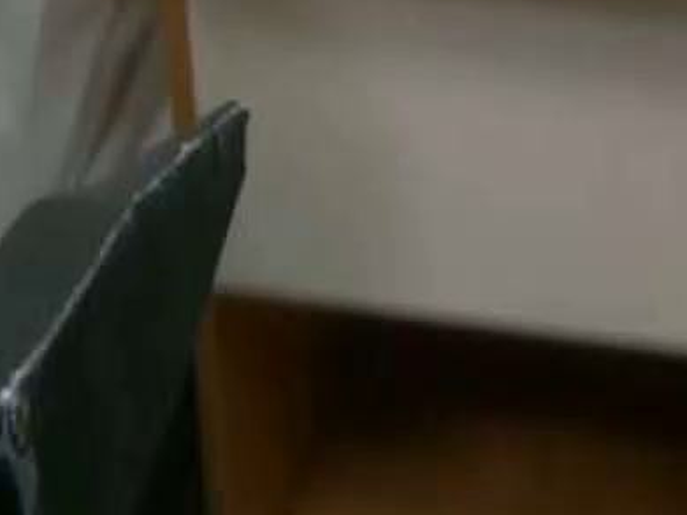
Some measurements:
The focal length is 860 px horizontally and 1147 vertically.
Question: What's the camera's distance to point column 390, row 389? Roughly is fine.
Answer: I'd say 0.73 meters.

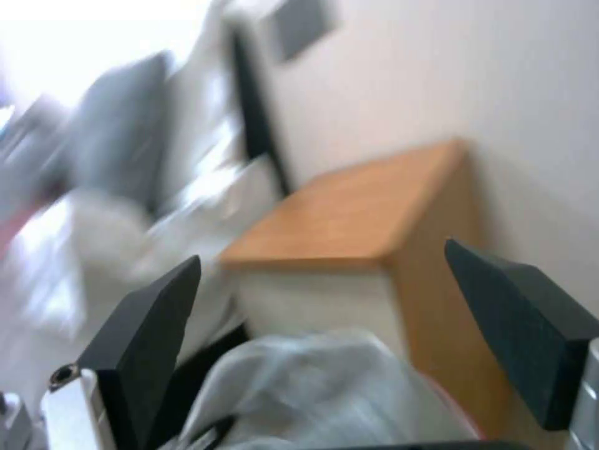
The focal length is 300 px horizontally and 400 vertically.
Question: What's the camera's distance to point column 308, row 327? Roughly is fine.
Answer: I'd say 0.52 meters.

